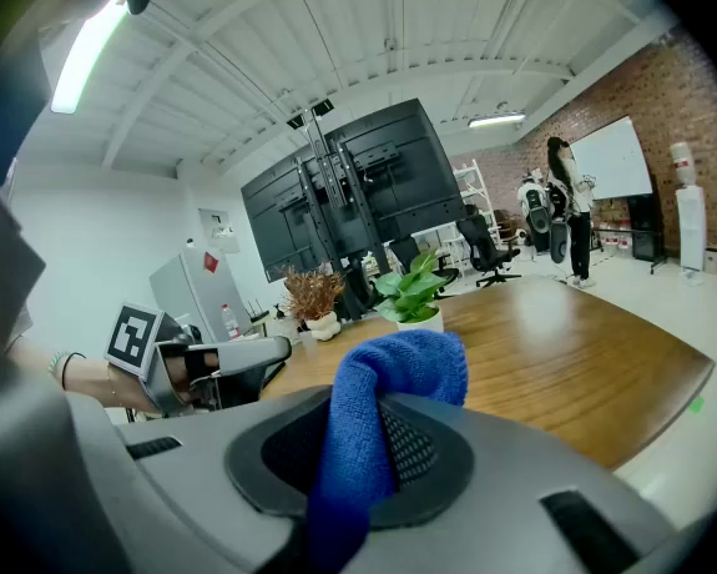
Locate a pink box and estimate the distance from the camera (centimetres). No pink box in this image
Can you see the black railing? No
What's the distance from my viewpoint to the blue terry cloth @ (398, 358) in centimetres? 10.1
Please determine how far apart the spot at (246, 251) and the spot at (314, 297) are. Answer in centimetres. 225.3
